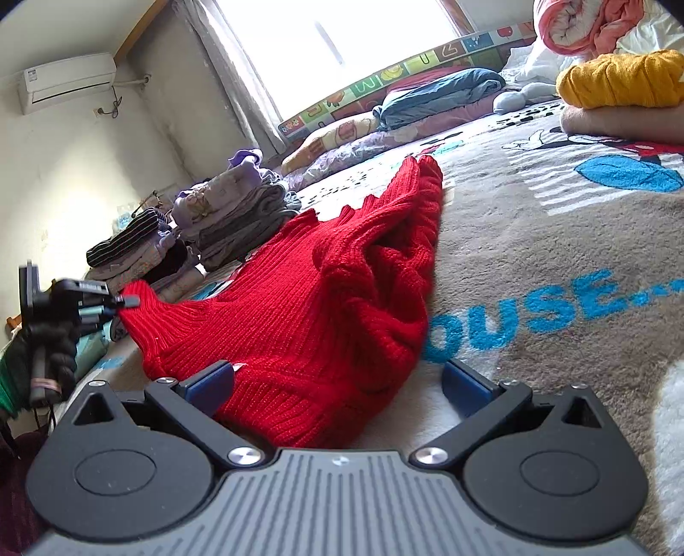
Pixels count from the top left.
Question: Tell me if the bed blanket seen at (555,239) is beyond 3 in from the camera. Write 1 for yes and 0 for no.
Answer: 1

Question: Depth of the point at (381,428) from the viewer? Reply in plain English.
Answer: It's roughly 4.9 in from the lens.

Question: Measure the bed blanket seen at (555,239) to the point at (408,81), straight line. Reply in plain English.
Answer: Estimated: 63.4 in.

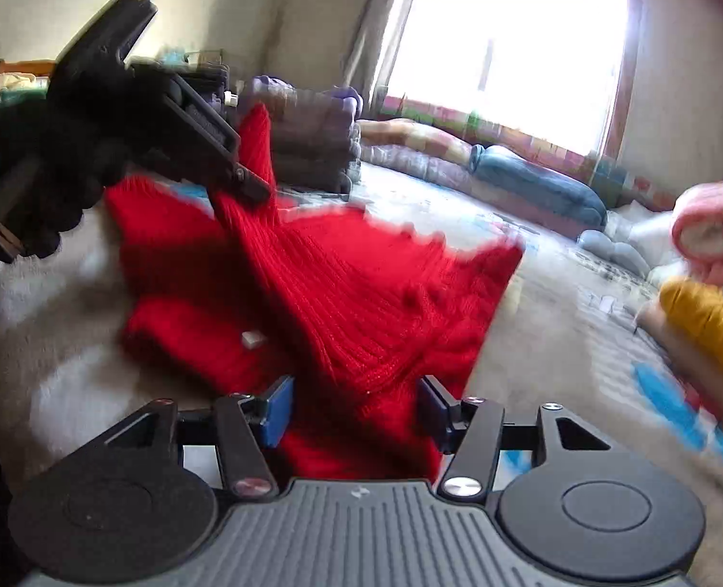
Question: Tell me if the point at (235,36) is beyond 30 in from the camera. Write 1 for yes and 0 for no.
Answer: 1

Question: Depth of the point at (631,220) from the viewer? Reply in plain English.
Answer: It's roughly 47.0 in from the lens.

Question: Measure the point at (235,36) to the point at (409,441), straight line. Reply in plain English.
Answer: Estimated: 99.4 in.

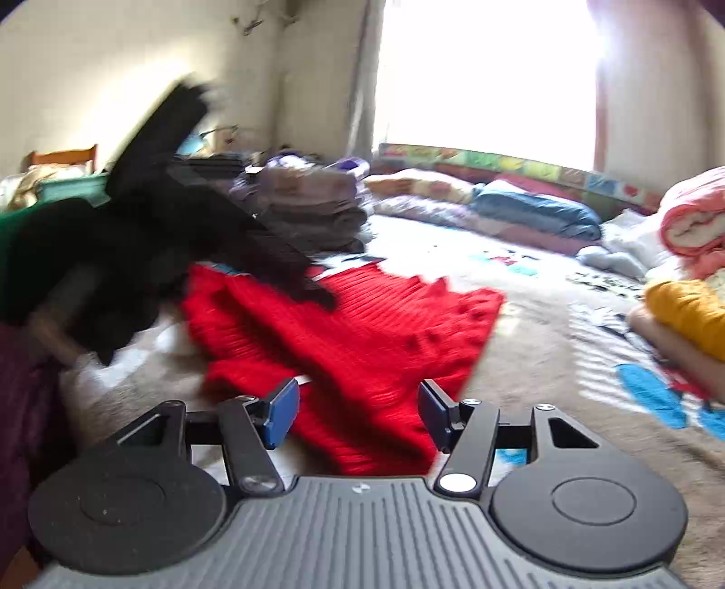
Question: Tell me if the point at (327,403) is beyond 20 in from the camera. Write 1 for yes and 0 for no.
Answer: 0

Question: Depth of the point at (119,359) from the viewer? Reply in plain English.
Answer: It's roughly 10.1 in from the lens.

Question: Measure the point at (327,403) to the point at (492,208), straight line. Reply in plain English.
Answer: Estimated: 52.0 in.

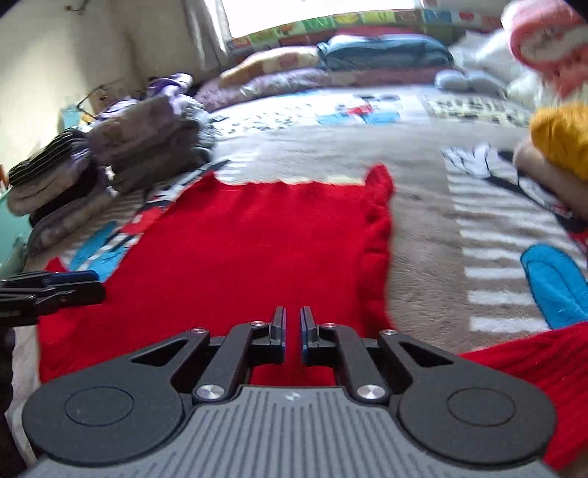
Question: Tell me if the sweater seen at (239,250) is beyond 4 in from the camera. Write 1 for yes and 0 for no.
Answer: 1

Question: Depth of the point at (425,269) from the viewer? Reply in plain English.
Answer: It's roughly 7.5 in from the lens.

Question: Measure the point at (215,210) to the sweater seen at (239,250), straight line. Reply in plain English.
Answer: Estimated: 3.9 in.

